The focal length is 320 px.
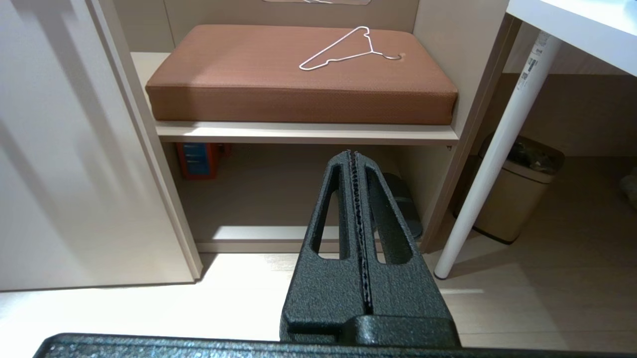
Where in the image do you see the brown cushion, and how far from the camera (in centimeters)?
(299,74), 72.4 centimeters

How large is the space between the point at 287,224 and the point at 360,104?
44.3 centimetres

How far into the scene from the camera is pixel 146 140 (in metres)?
0.598

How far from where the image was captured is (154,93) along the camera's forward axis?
2.244 ft

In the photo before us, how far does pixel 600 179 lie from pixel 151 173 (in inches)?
61.67

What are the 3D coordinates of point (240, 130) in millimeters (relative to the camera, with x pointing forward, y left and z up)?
(711, 178, 115)

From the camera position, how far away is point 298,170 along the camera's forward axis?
3.789ft

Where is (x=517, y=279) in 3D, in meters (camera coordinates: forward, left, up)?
(0.909, -0.563, -0.279)

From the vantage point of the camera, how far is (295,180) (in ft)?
3.660

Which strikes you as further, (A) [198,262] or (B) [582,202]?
(B) [582,202]

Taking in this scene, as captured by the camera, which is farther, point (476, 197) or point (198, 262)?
point (198, 262)

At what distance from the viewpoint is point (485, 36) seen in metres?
0.606

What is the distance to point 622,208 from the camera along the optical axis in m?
1.130

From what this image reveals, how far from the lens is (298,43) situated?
34.36 inches

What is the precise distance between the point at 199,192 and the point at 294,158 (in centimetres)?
35.6

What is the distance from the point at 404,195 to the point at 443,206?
0.181 metres

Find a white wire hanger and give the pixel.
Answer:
(348,46)

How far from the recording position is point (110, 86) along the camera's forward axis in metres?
0.521

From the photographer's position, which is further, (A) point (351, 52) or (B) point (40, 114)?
(A) point (351, 52)
